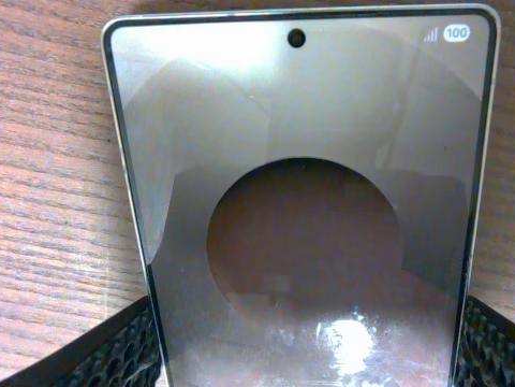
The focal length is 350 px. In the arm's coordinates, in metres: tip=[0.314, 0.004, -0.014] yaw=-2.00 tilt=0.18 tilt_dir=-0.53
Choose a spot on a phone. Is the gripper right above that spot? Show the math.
Phone: pixel (303, 114)
Spot straight below the gripper: (305, 317)
Gap right in the picture ~ -0.002 m
Gap up in the picture ~ 0.054 m
Picture right, in the arm's axes = (cos(yaw), sin(yaw)) = (cos(-2.00), sin(-2.00)) = (-0.416, -0.909)
Picture up, in the arm's axes = (-sin(yaw), cos(yaw)) = (0.909, -0.416)
Move = gap right * picture right + gap up * picture up = -0.002 * (-0.416, -0.909) + 0.054 * (0.909, -0.416) = (0.050, -0.021) m
New position = tip + move = (0.314, 0.004) + (0.050, -0.021) = (0.364, -0.017) m
Length of the move = sqrt(0.050**2 + (-0.021)**2) = 0.054 m
Lined up (within 0.02 m)? 0.054 >= 0.02, so no
